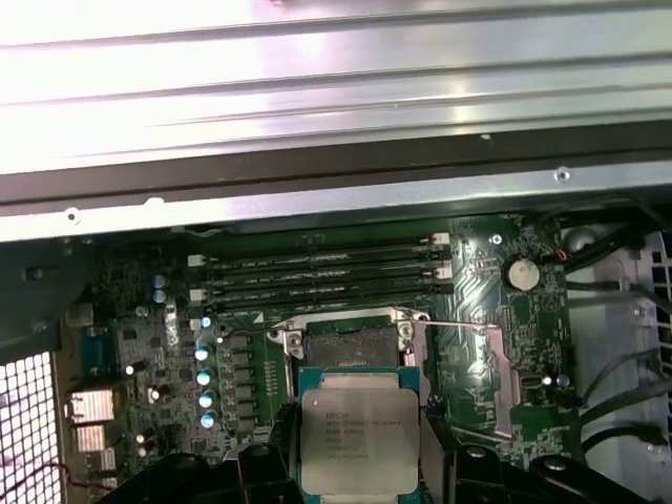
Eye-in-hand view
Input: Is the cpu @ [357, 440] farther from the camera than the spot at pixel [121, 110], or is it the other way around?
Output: The more distant is the spot at pixel [121, 110].
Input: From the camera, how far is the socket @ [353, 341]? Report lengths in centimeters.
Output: 26 centimeters from the camera.
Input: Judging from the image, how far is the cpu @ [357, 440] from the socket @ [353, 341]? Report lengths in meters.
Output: approx 0.11 meters
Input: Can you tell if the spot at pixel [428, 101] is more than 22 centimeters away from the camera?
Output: Yes
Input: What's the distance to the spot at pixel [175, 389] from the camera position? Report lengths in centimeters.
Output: Around 26 centimeters.
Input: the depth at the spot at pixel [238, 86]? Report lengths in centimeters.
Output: The spot at pixel [238, 86] sits about 29 centimeters away.
